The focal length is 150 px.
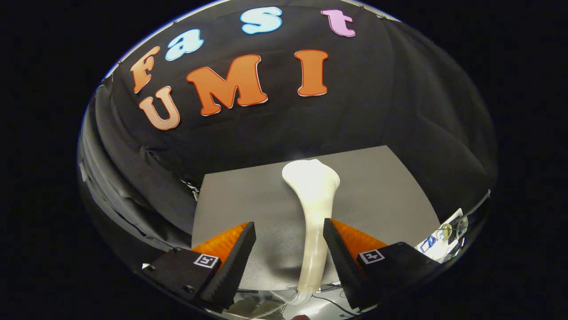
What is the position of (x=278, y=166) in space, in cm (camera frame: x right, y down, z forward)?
(-2.6, 0.1, 37.1)

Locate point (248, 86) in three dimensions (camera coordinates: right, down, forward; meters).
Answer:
(-0.206, -0.472, 0.628)

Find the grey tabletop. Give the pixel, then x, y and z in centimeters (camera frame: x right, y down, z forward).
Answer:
[381,186], at (21.2, 5.4, 27.8)

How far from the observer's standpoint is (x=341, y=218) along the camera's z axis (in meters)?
0.240

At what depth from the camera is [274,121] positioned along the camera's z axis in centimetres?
82.2

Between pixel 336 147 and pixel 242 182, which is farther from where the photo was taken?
pixel 336 147

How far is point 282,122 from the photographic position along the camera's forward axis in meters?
0.832

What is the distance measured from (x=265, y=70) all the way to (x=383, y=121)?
90.0 centimetres

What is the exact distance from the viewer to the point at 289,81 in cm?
64.2

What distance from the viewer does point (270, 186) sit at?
316mm

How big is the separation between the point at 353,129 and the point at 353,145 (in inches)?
6.28

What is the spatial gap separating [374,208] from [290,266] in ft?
0.664

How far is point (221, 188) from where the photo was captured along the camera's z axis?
0.352 m

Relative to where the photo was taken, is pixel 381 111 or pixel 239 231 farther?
pixel 381 111

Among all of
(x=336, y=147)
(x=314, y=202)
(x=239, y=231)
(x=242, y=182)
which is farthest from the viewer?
(x=336, y=147)

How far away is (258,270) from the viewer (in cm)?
17.8

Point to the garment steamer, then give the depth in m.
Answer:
(313, 209), 0.227 m

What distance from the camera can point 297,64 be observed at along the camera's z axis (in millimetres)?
567

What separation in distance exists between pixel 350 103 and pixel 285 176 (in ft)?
2.539

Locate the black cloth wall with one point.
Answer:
(399, 89)
